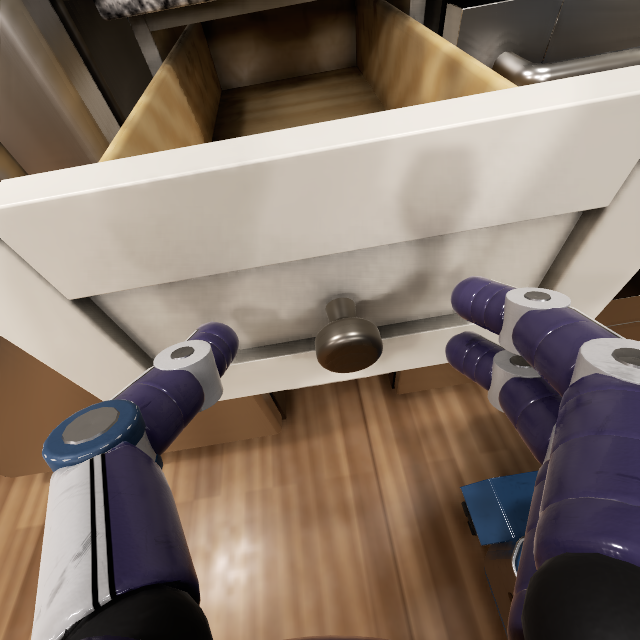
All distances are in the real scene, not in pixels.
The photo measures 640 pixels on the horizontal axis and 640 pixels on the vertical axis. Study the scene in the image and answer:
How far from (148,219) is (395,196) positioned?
0.265ft

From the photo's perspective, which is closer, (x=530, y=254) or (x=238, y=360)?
(x=530, y=254)

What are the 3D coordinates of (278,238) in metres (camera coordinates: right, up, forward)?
(-0.015, 0.029, 0.115)

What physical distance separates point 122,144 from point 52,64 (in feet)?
0.35

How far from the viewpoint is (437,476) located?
0.83 m

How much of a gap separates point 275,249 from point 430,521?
87.2 centimetres

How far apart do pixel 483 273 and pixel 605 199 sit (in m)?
0.05

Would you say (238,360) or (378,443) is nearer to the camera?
(238,360)

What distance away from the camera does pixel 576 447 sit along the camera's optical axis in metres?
0.05

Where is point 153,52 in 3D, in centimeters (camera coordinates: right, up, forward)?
(-17.2, 27.7, 33.4)

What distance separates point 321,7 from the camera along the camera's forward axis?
1.561ft

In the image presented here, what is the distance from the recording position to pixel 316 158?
9.5 cm

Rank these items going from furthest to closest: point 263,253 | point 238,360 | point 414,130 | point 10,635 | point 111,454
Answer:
point 10,635 > point 238,360 > point 263,253 > point 414,130 > point 111,454

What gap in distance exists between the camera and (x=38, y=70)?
0.23 meters

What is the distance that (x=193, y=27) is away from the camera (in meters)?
0.43

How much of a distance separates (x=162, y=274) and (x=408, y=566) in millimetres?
869

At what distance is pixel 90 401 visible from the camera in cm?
59.8

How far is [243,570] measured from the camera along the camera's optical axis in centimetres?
75.4

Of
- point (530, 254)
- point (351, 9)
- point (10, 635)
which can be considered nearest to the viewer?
point (530, 254)

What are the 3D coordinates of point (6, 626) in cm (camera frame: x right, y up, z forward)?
(-72.2, -70.6, 74.2)

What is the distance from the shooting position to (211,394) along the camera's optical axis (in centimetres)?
10.8

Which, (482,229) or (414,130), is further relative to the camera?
(482,229)

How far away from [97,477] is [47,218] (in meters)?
0.08
